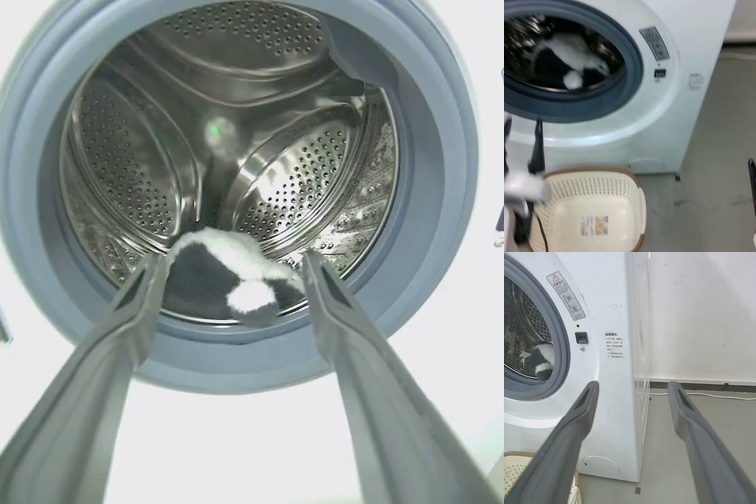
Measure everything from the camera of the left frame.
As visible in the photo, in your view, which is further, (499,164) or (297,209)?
(297,209)

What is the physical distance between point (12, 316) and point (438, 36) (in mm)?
367

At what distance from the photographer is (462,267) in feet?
0.97

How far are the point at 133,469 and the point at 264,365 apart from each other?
19.0cm

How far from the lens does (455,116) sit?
232 millimetres

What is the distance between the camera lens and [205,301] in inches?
16.37

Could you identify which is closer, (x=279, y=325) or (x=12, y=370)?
(x=12, y=370)

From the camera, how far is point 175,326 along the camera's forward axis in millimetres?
374

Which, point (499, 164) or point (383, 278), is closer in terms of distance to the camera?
point (499, 164)

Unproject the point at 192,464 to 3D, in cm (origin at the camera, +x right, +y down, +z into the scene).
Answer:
(-6.5, 23.0, 35.9)

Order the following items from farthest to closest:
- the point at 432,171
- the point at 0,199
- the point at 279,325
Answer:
the point at 279,325
the point at 432,171
the point at 0,199

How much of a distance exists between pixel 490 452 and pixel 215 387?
14.50 inches

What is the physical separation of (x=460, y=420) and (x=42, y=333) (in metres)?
0.43

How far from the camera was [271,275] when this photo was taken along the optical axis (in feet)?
1.43

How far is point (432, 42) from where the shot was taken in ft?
0.70

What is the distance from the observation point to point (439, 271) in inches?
11.55

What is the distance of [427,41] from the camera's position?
21.3 centimetres

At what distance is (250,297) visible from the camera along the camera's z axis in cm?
39.6

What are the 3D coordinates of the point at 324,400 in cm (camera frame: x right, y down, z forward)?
(7.4, 15.4, 35.2)

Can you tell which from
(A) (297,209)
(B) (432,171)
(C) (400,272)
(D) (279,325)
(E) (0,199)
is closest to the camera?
(E) (0,199)

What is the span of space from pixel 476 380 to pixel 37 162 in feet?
1.40

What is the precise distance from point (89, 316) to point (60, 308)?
2.4 cm

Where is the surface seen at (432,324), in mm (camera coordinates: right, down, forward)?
(169, 68, 323)
